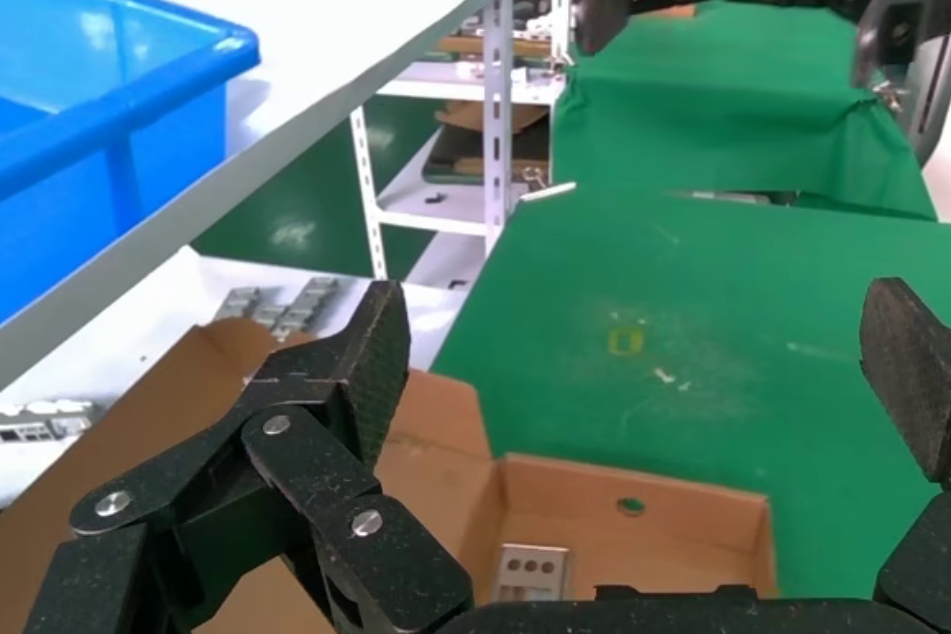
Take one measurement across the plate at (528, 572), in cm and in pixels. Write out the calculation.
Actual size ≈ 4.5 cm
Edges: (497, 571), (569, 578)
Size in pixels = √((569 - 497)² + (578 - 571)²) = 72 px
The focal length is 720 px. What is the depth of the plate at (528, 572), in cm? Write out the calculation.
Distance = focal length × actual size / size in pixels = 720 × 4.5 / 72 = 45.0 cm
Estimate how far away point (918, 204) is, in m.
1.25
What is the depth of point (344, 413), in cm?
11.9
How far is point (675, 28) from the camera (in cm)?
147.7
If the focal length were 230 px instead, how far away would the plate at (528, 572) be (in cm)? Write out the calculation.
Distance = focal length × actual size / size in pixels = 230 × 4.5 / 72 = 14.4 cm
